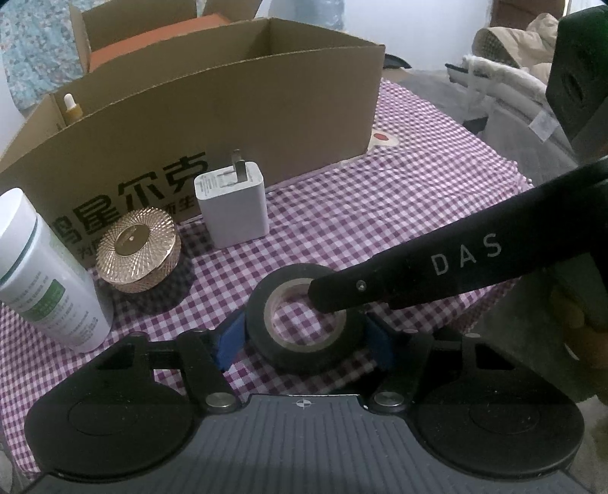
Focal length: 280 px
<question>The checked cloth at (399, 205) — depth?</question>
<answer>21.6 cm.</answer>
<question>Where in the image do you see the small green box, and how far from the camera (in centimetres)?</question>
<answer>Not in the image.</answer>
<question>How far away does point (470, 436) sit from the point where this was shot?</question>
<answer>4.4 cm.</answer>
